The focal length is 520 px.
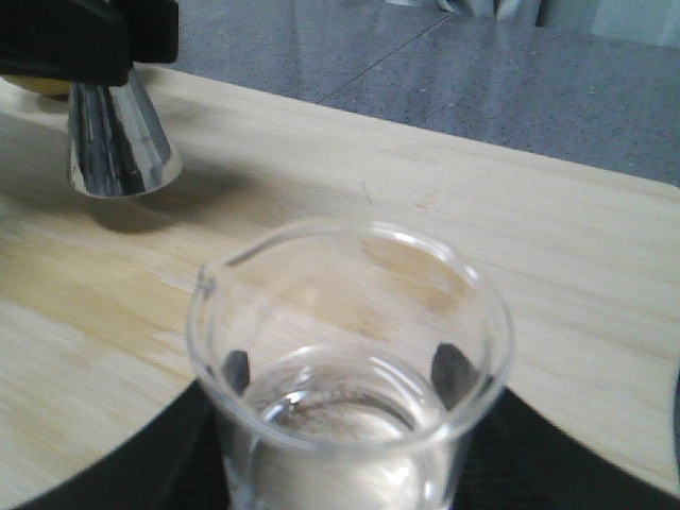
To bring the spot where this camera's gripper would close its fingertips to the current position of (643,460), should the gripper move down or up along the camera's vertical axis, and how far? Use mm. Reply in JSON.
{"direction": "down", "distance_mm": 21}

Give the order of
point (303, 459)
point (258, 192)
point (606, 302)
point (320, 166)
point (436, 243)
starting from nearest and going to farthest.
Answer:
1. point (303, 459)
2. point (606, 302)
3. point (436, 243)
4. point (258, 192)
5. point (320, 166)

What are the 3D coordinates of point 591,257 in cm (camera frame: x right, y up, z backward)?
(9.1, -0.5, -19.2)

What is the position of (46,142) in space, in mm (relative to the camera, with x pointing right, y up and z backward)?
(-143, 48, -252)

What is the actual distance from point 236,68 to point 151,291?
0.273 metres

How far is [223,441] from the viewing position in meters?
0.085

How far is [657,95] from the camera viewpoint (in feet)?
1.255

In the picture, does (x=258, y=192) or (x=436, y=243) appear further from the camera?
(x=258, y=192)

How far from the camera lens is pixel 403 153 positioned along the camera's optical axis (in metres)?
0.255

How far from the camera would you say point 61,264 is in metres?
0.180

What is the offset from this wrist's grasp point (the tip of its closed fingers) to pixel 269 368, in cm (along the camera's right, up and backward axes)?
(-2.1, -0.2, -2.5)

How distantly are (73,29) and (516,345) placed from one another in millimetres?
158

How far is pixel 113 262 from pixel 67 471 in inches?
3.07

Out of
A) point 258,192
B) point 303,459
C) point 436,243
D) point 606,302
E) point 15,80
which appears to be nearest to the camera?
point 303,459

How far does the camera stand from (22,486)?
117 millimetres

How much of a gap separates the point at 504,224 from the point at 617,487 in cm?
15.1

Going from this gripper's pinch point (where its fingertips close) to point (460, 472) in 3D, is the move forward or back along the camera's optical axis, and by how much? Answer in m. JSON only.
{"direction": "back", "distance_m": 0.026}

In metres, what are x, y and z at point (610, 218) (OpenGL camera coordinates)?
(0.108, 0.010, -0.213)

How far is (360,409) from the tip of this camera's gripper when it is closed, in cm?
1.7

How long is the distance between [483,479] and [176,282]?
0.408 ft

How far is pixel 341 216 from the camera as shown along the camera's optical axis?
20.8 cm

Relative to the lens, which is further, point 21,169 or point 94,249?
point 21,169

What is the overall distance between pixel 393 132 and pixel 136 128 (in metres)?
0.134

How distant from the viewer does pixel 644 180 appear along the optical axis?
23.9 cm

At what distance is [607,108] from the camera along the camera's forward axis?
357 mm

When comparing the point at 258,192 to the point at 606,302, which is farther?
the point at 258,192

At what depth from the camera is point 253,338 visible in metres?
0.152
